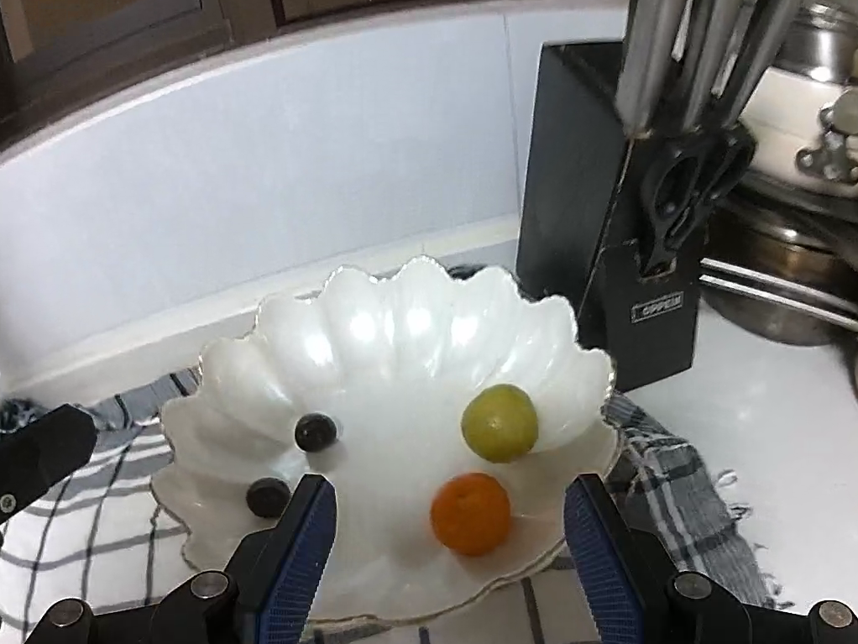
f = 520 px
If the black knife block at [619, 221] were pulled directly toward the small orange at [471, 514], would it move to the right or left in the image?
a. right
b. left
b
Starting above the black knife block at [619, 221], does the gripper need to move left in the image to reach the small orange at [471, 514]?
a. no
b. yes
b
